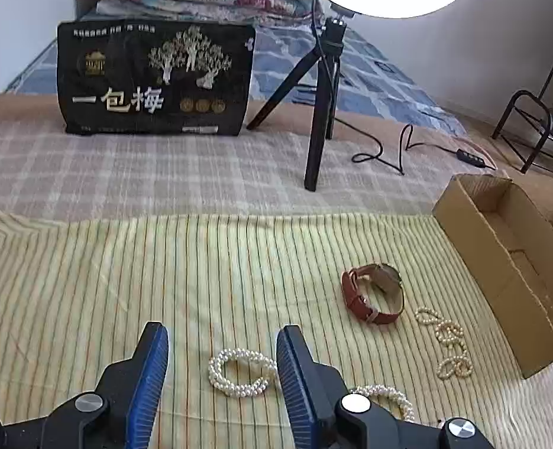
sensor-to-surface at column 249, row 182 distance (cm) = 40.3
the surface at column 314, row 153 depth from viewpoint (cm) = 42.5
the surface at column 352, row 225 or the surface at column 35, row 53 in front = surface at column 352, row 225
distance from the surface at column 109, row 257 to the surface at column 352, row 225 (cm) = 24.6
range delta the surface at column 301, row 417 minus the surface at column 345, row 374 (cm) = -18.6
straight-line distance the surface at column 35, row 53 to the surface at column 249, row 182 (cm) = 61.2
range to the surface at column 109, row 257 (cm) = 28.1
